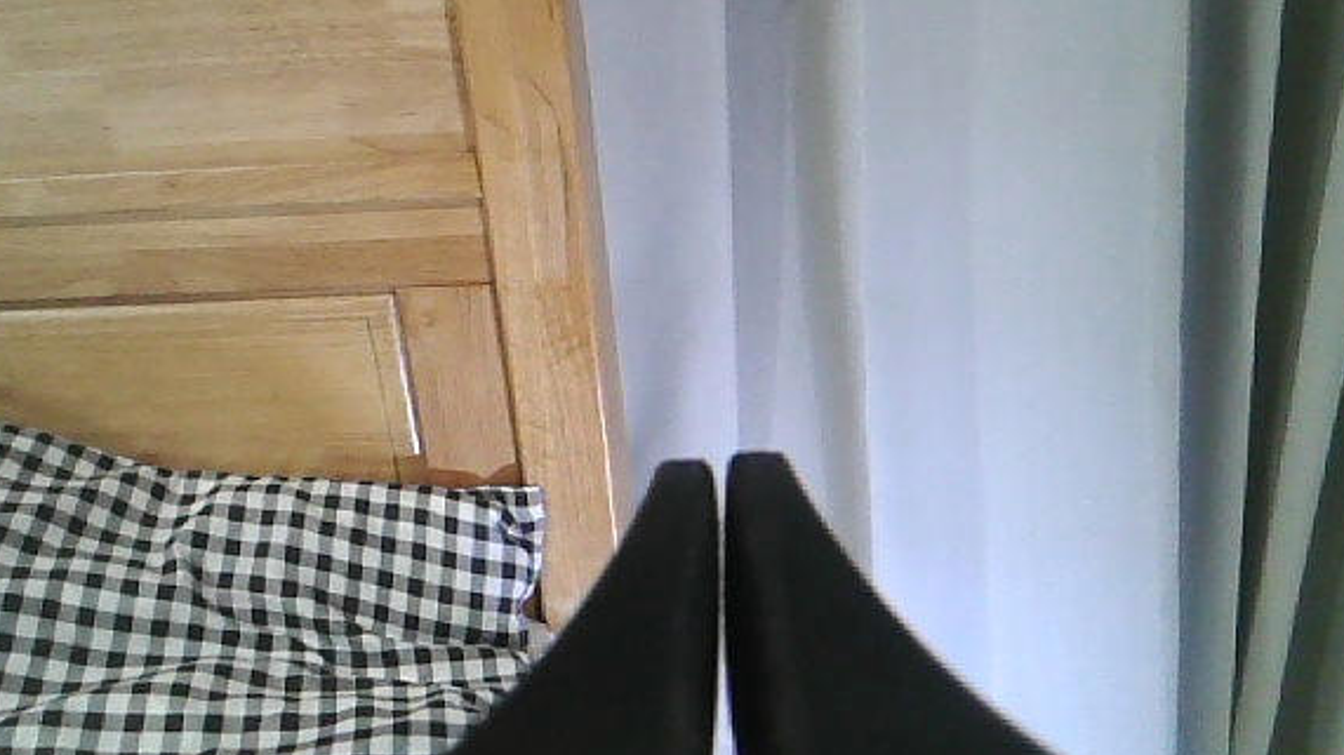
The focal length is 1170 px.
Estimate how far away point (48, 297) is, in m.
0.743
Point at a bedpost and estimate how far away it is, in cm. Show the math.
Pixel: (533, 203)
Endpoints: (483, 208), (596, 196)
Size in pixels = √((596 - 483)² + (208 - 196)²) = 114 px
Real size ≈ 6.9 cm
Distance = focal length · real size / size in pixels = 1170 · 6.9 / 114 = 70.8 cm
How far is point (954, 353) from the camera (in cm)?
83.6
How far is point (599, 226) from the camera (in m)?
0.752
